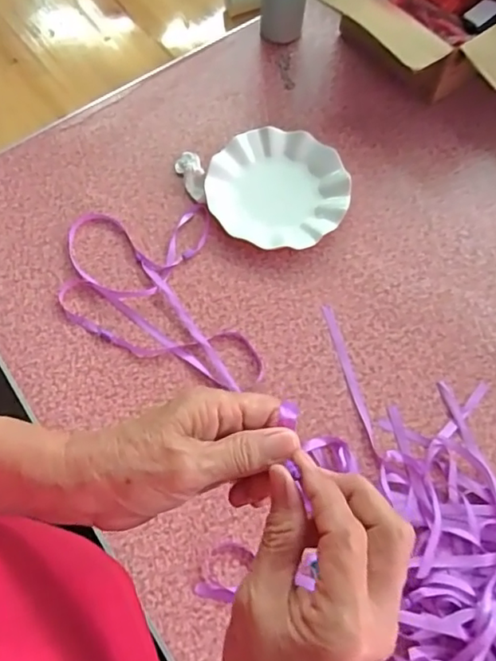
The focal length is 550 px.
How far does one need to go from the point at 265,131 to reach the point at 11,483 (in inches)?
23.30

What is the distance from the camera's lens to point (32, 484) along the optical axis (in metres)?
0.293

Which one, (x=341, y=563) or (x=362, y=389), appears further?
(x=362, y=389)

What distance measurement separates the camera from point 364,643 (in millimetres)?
253

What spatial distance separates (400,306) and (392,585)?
44.7 centimetres

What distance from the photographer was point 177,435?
0.959ft

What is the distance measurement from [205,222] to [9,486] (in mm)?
478

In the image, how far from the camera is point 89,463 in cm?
28.8

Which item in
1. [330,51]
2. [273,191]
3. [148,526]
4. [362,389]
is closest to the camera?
[148,526]

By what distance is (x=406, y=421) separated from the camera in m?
0.632

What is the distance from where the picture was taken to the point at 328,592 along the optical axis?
0.261 metres

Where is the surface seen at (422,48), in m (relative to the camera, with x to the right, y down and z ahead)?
(0.214, -0.350, 0.672)

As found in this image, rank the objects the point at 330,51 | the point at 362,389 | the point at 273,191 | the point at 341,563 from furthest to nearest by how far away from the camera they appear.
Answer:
the point at 330,51 → the point at 273,191 → the point at 362,389 → the point at 341,563

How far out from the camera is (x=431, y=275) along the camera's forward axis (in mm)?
694

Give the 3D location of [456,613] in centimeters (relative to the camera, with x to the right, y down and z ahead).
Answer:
(19.3, 26.2, 55.1)

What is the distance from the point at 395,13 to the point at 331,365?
44.9 centimetres

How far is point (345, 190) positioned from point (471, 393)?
288mm

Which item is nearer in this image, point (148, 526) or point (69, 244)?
point (148, 526)

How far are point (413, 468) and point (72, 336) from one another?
1.345 feet

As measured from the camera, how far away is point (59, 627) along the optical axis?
1.027 feet

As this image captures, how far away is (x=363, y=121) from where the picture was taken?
0.778m

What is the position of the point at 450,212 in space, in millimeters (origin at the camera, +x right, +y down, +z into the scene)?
(263, -156, 728)

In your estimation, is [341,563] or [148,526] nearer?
[341,563]
